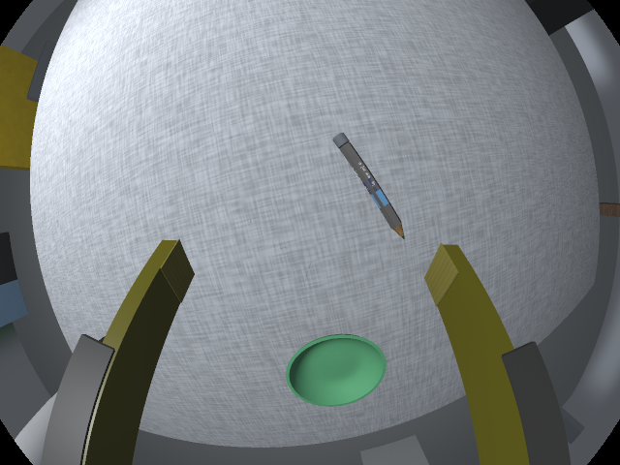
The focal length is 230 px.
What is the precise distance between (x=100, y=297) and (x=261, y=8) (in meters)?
0.377

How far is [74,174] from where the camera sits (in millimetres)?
163

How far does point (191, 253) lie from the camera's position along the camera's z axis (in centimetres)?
17.6

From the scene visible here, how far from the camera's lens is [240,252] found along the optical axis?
177 millimetres

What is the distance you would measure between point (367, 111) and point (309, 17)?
4.94 inches

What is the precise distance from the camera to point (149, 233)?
0.174 m

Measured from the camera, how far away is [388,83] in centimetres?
16.4

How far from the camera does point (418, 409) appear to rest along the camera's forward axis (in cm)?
20.4

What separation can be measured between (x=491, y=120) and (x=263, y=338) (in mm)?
327

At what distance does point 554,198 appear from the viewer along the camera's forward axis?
0.179 m

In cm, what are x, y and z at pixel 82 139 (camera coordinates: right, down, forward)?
(-28.1, -11.4, 15.8)

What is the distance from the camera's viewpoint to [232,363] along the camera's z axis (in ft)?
0.620

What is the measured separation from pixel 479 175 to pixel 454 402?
64.16 inches

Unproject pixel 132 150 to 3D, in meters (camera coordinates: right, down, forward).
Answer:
(-0.176, -0.081, 0.164)

